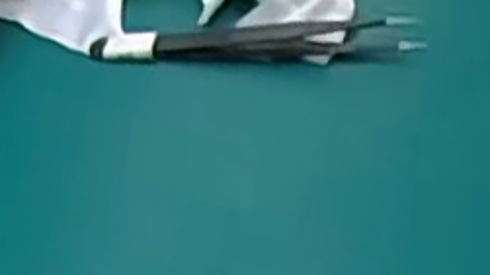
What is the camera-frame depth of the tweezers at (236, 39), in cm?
43.7
